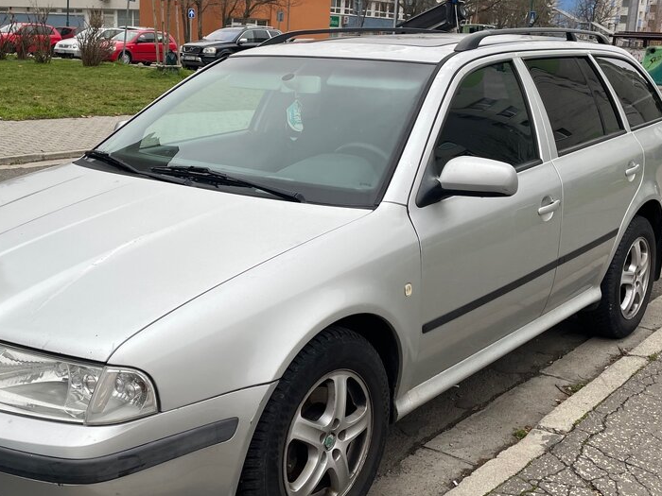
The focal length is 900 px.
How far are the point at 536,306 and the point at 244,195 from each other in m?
1.57

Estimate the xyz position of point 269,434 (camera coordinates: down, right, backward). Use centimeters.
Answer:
(54, -18, -260)

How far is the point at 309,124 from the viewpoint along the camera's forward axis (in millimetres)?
3636

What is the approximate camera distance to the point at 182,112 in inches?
161

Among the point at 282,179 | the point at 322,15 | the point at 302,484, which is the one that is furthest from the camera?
the point at 322,15

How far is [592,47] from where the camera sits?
5.04 m

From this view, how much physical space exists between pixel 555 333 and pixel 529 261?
1513 mm

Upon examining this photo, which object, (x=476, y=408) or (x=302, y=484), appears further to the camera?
(x=476, y=408)

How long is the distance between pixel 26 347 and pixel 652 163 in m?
3.83

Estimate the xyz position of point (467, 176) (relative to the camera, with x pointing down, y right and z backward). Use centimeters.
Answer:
(-25, 47, -320)

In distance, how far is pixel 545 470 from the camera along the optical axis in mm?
3576

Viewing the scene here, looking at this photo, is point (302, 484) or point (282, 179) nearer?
point (302, 484)

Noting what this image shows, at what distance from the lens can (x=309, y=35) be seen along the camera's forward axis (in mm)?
5333

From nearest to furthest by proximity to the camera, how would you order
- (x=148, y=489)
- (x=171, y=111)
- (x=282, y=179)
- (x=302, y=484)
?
1. (x=148, y=489)
2. (x=302, y=484)
3. (x=282, y=179)
4. (x=171, y=111)

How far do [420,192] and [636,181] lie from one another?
207 centimetres

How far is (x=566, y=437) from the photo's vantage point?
12.7 ft

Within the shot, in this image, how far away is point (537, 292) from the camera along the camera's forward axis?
13.4 ft

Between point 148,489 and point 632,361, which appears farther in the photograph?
point 632,361

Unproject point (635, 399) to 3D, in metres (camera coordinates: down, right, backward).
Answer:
(0.71, 1.41, -4.35)

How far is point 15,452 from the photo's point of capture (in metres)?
2.28

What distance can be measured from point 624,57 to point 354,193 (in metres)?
2.83

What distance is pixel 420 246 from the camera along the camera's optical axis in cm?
321

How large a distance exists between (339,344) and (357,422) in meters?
0.36
